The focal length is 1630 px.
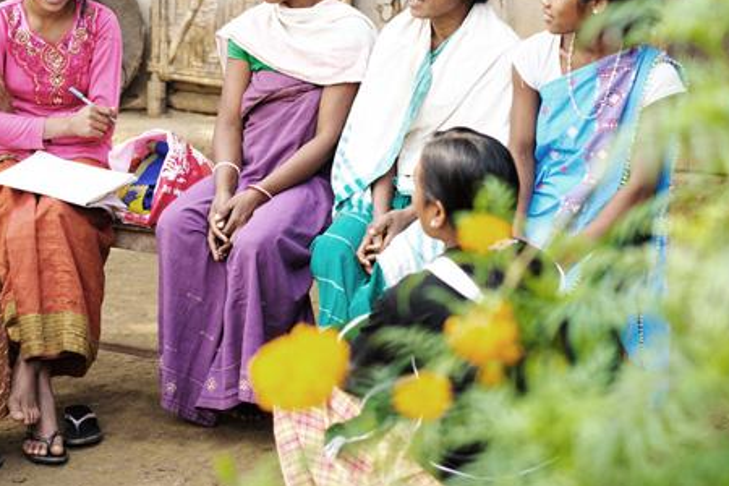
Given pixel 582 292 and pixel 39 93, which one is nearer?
pixel 582 292

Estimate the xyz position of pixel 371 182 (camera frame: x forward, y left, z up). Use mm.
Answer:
(4863, -21, 181)

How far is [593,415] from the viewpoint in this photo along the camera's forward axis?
5.33 ft

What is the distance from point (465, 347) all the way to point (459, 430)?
0.22 m

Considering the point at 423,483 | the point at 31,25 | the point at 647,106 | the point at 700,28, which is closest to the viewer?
the point at 700,28

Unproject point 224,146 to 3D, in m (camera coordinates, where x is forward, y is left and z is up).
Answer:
(5.14, 0.44, 0.31)

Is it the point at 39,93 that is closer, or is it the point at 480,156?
the point at 480,156

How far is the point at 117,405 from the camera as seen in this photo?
5274mm

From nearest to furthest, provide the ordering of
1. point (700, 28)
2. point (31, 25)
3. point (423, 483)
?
1. point (700, 28)
2. point (423, 483)
3. point (31, 25)

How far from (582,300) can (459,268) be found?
1605 mm

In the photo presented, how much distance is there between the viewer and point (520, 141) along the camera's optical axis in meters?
4.68

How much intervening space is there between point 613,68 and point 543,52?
0.24 meters

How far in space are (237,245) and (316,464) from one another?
1.34m

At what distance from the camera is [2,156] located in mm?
5185

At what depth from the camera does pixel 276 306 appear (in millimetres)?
4879

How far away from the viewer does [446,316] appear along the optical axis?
3362mm

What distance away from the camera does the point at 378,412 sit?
7.27 feet

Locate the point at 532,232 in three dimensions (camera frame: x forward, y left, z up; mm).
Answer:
(4586, -466, 30)

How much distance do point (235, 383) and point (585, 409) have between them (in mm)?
3389

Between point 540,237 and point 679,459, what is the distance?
2.93 m

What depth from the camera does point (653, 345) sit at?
78.7 inches

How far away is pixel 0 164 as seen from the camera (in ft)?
16.9
